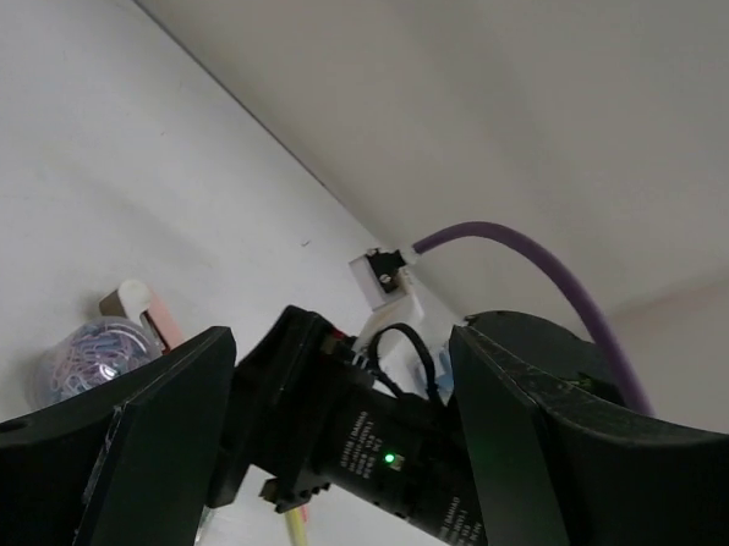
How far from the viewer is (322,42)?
58.4 cm

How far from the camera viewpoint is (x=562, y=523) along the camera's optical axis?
6.8 cm

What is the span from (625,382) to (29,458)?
0.636 ft

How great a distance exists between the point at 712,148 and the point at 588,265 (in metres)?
0.253

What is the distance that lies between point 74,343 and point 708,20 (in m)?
0.709

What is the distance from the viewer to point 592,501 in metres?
0.060

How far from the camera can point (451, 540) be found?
21.4cm

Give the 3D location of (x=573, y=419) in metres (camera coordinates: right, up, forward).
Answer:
(0.033, -0.023, 0.075)

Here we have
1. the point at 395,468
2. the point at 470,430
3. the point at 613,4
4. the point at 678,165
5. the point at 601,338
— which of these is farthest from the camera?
the point at 678,165

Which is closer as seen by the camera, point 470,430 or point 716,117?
point 470,430

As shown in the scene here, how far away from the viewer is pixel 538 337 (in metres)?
0.202

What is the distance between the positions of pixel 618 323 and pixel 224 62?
852 millimetres

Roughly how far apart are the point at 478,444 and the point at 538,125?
0.627 metres

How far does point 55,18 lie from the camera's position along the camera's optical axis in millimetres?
426

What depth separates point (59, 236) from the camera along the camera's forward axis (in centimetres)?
33.4

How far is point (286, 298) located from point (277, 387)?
302mm

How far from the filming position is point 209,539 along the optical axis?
32.3 cm

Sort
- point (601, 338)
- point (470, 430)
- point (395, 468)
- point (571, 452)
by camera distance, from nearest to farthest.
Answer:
point (571, 452) < point (470, 430) < point (601, 338) < point (395, 468)

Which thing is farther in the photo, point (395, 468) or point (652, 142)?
point (652, 142)

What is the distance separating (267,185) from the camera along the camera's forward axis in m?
0.584

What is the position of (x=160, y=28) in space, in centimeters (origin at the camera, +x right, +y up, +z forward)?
(-23.6, 28.4, 55.4)

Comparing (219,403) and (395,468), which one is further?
(395,468)

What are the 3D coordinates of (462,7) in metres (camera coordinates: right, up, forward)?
(0.113, 0.303, 0.551)
